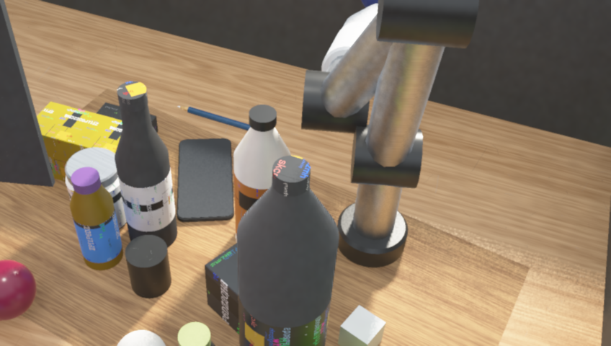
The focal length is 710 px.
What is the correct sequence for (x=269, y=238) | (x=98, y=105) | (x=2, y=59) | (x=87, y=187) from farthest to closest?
(x=98, y=105)
(x=87, y=187)
(x=2, y=59)
(x=269, y=238)

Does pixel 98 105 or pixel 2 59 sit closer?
pixel 2 59

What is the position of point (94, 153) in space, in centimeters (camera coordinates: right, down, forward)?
(-25.6, -2.4, 86.3)

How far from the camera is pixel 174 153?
100.9 cm

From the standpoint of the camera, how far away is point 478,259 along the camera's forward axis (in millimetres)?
902

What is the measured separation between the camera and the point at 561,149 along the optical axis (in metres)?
1.06

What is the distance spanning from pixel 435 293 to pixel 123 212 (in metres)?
0.40

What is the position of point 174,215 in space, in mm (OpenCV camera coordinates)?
(-161, 52, 876)

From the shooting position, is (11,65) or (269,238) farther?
(11,65)

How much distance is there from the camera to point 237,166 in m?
0.79

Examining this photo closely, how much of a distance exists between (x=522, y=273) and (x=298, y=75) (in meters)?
0.48

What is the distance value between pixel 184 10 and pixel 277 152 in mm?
567

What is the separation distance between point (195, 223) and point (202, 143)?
14.5 cm

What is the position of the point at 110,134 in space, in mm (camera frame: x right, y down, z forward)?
(-250, -49, 914)

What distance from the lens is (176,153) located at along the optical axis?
1010mm

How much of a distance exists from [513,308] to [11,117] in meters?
0.61

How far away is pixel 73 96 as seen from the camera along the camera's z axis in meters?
1.09

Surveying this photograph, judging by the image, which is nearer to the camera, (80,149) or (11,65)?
(11,65)

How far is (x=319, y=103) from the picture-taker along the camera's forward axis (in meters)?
0.78

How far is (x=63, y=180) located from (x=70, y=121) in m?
0.09

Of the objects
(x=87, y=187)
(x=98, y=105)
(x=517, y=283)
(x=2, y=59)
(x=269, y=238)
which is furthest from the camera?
(x=98, y=105)

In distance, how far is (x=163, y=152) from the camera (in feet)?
2.62

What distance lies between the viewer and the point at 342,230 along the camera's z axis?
0.88m
